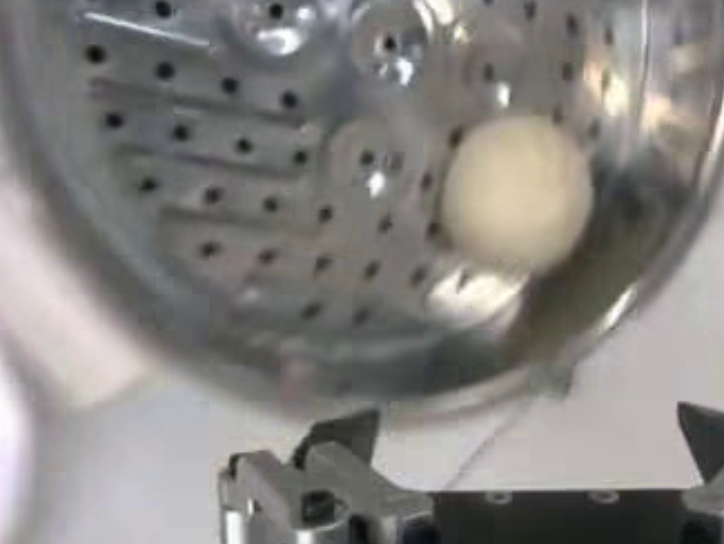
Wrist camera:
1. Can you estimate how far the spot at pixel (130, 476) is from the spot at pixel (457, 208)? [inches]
About 11.3 in, straight-line.
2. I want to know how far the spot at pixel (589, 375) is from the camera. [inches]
Depth: 22.5 in.
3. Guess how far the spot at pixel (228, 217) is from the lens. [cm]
Roughly 33.1 cm from the viewpoint.
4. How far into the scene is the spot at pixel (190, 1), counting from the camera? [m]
About 0.303 m from the camera.
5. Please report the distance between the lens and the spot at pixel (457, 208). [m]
That's 0.343 m.
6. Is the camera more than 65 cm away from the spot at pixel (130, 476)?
No
